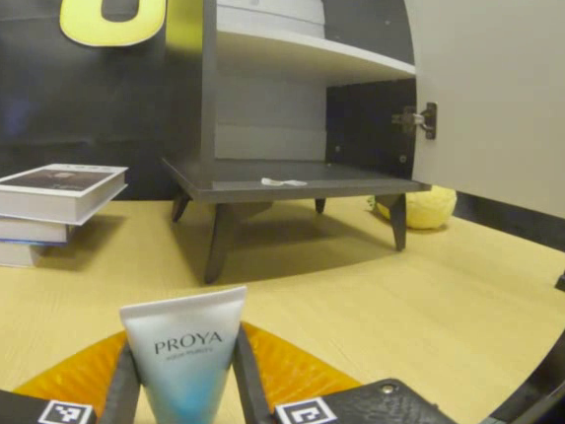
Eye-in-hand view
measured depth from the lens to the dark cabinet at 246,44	343 millimeters.
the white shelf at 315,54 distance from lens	383 millimeters.
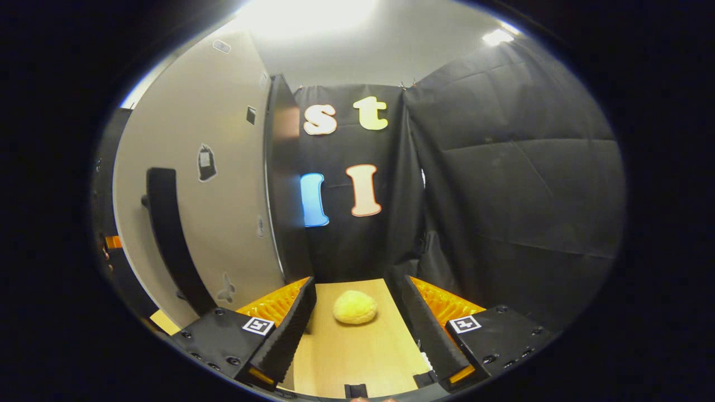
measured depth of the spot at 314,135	847 millimeters.
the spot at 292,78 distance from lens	805 millimeters.
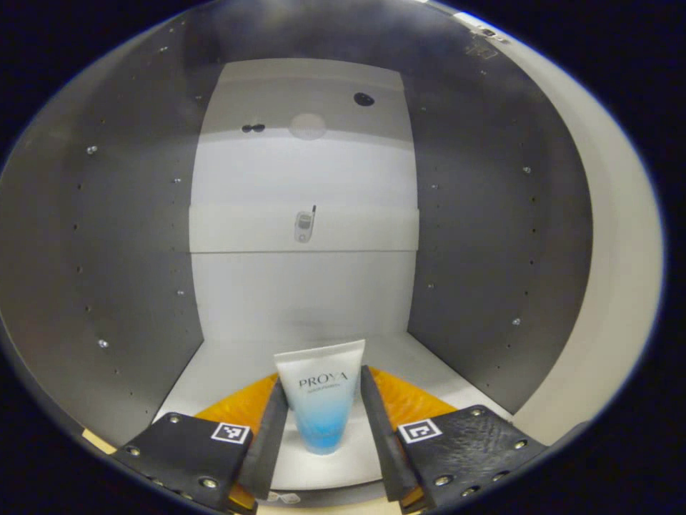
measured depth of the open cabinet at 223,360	284 millimeters.
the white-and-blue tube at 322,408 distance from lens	112 millimeters.
